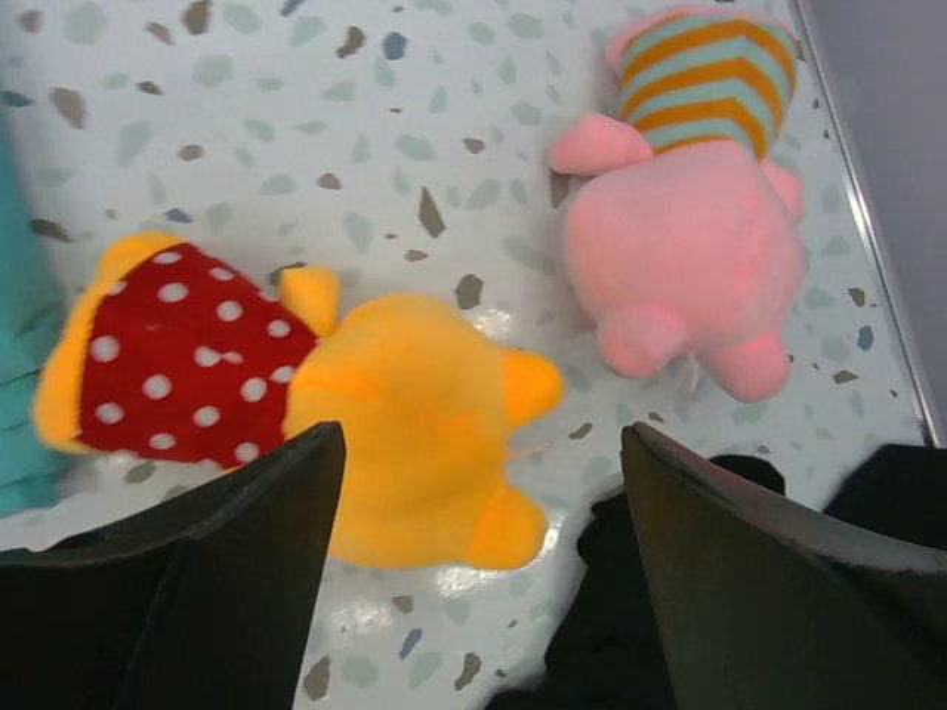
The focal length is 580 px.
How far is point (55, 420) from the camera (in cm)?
21.3
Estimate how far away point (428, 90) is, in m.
0.306
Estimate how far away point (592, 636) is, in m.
0.286
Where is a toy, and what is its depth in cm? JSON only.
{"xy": [175, 366], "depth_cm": 20.1}
